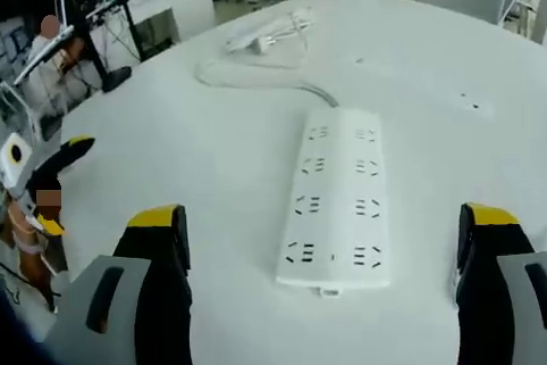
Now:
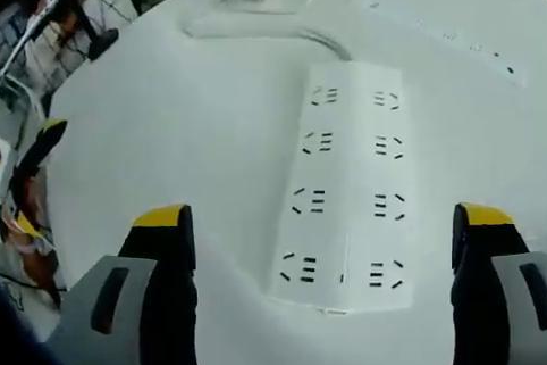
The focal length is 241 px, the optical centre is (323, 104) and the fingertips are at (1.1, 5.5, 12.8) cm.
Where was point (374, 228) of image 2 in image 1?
[356, 222]
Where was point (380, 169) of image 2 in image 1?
[360, 183]
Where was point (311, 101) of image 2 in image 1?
[309, 137]
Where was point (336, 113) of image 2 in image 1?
[327, 144]
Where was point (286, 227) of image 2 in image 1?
[290, 224]
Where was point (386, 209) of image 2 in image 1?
[365, 210]
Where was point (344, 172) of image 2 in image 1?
[333, 184]
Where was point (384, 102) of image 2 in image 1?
[364, 137]
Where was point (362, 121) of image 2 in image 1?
[347, 149]
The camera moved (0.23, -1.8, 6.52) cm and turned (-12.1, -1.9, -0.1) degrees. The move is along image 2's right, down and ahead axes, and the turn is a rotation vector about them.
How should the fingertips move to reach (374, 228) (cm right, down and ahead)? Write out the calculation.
Same point in image 1: (356, 222)
Lens distortion: large, but it has little effect on this depth
Without the rotation = (356, 222) rotated by (12.1, 1.9, 0.1) degrees = (361, 164)
Disparity in y = 164 - 228 = -64 px
Pixels from centre = 164 - 104 = 60 px
Depth = (focal length * move down - pixels from centre * move ahead) / disparity = (241 * (-1.8) - 60 * 6.52) / (-64) = (-433.8 - 391.2) / (-64) = -825 / (-64) = 12.9 cm
Right of the camera ≈ 3.1 cm
Down from the camera ≈ 7.5 cm
From the fingertips = (right, down, depth) - fingertips = (3.1, 7.5, 12.9) - (1.1, 5.5, 12.8) = (2.0, 2.0, 0.1) cm
Between the fingers? no
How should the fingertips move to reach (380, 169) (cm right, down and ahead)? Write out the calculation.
Same point in image 1: (360, 183)
Lens distortion: small
Without the rotation = (360, 183) rotated by (12.1, 1.9, 0.1) degrees = (366, 130)
Disparity in y = 130 - 169 = -39 px
Pixels from centre = 130 - 104 = 26 px
Depth = (focal length * move down - pixels from centre * move ahead) / disparity = (241 * (-1.8) - 26 * 6.52) / (-39) = (-433.8 - 169.52) / (-39) = -603.32 / (-39) = 15.5 cm
Right of the camera ≈ 3.9 cm
Down from the camera ≈ 4.4 cm
From the fingertips = (right, down, depth) - fingertips = (3.9, 4.4, 15.5) - (1.1, 5.5, 12.8) = (2.8, -1.1, 2.7) cm
Between the fingers? no
